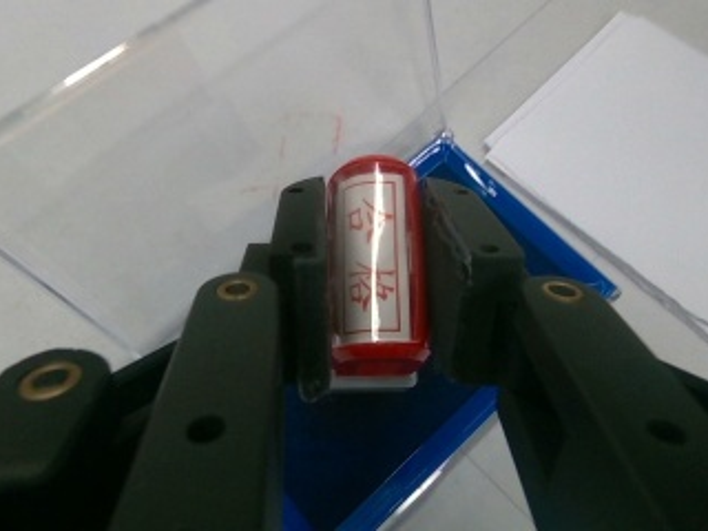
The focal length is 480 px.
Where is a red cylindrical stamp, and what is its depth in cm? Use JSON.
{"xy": [375, 222], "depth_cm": 10.7}
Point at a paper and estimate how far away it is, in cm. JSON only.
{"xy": [658, 149], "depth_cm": 19.3}
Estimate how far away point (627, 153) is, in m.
0.19
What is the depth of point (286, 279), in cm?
8.6
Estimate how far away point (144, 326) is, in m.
0.18
